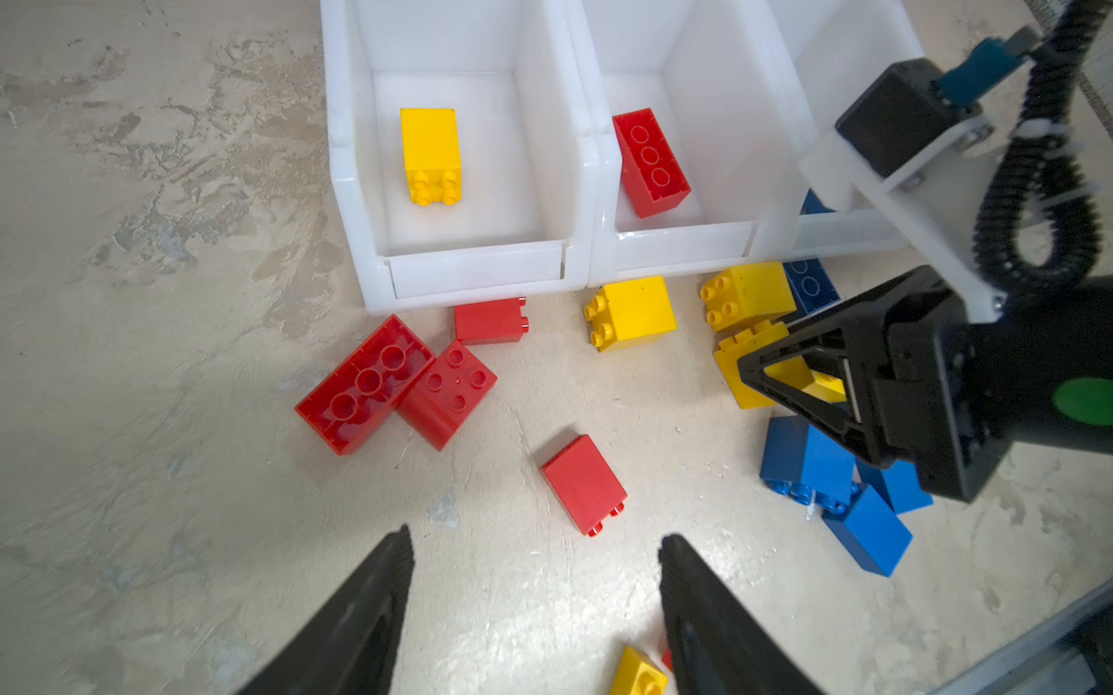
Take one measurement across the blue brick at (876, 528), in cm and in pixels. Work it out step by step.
Physical size ≈ 3.5 cm
Edges: (849, 551), (895, 513)
Size in the image = sqrt((895 - 849)^2 + (551 - 513)^2) = 60 px
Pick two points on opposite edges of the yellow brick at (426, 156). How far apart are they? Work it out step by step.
Physical size ≈ 3.1 cm
Edges: (404, 159), (460, 153)
Size in the image = sqrt((460 - 404)^2 + (159 - 153)^2) = 56 px
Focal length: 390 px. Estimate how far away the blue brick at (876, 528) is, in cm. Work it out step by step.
Depth = focal length * physical size / size in the image = 390 * 3.5 / 60 = 22.8 cm
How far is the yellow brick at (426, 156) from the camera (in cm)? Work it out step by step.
Depth = focal length * physical size / size in the image = 390 * 3.1 / 56 = 21.6 cm
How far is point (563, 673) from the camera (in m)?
0.197
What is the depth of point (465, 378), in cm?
20.9
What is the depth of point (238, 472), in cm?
19.5
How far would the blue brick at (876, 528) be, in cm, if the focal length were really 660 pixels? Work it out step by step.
Depth = focal length * physical size / size in the image = 660 * 3.5 / 60 = 38.5 cm
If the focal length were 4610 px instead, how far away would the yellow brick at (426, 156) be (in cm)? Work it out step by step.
Depth = focal length * physical size / size in the image = 4610 * 3.1 / 56 = 255.2 cm
